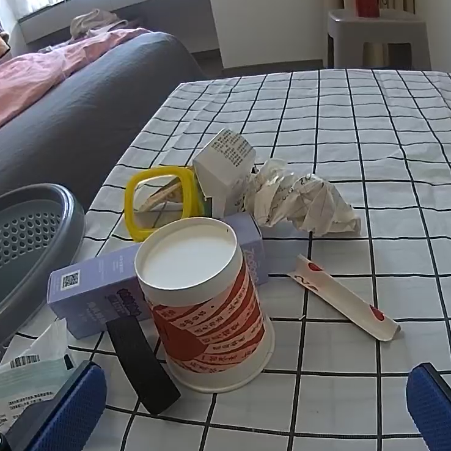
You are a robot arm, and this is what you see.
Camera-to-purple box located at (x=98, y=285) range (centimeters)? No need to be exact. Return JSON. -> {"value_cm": 23}
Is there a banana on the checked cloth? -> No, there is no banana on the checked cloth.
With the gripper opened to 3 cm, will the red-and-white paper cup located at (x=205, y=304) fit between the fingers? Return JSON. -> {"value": false}
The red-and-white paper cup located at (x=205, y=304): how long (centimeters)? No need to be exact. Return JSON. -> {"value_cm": 10}
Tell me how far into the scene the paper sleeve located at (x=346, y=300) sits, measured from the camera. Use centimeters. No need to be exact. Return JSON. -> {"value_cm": 23}
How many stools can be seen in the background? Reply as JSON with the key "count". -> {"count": 1}
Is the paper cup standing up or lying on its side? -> The paper cup is standing up.
